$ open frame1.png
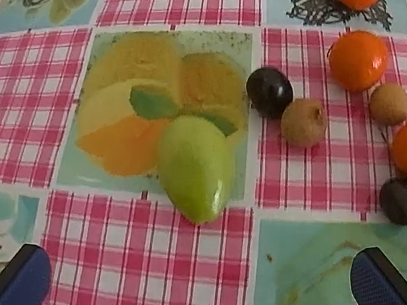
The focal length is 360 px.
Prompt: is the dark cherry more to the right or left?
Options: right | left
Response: right

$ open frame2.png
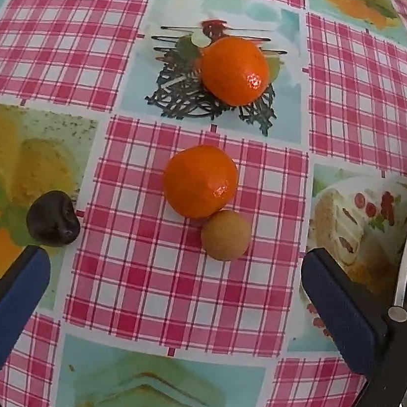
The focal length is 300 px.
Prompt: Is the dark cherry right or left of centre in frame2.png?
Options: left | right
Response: left

